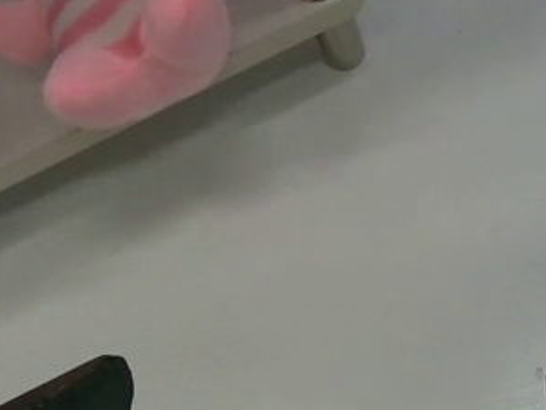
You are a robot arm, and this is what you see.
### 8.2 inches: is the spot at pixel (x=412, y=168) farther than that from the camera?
Yep.

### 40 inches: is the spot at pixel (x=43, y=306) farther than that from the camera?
Nope.

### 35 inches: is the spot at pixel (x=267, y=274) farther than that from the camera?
Nope.

